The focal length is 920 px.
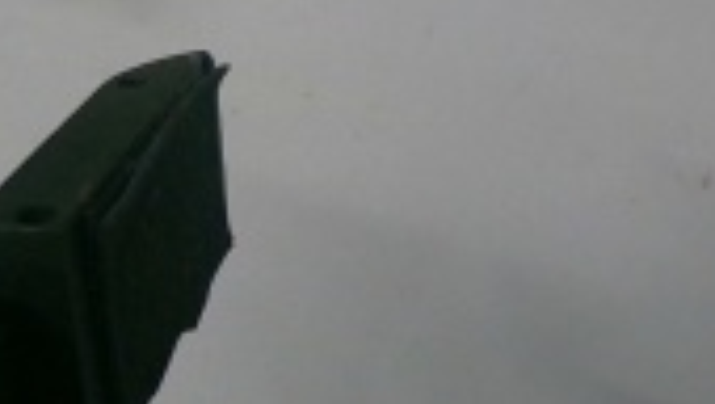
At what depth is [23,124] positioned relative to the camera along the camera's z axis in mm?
184

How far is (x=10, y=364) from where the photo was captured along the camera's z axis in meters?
0.07

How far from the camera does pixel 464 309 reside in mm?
137

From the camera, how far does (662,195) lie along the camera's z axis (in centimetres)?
14.1

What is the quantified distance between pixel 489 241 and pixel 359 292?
0.071 ft

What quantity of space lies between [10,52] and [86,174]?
13.9 cm

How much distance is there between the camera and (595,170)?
14.7 cm

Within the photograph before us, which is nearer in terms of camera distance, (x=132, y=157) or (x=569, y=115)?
(x=132, y=157)

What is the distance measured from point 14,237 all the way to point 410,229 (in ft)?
0.28

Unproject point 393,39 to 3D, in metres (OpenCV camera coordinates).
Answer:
(0.007, -0.031, 0.175)

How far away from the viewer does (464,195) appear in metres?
0.15

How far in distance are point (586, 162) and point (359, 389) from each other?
51 millimetres

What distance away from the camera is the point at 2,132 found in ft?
0.60

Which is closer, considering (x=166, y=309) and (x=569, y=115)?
(x=166, y=309)

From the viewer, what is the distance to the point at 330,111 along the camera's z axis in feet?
0.55

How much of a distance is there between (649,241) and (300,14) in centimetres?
8.6

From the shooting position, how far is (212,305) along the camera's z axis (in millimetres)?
148

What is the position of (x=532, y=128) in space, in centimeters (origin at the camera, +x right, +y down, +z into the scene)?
(3.0, -1.3, 15.5)

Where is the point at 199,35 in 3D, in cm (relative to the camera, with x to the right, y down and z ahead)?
(-3.2, -3.4, 18.9)

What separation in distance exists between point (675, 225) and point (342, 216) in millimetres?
53
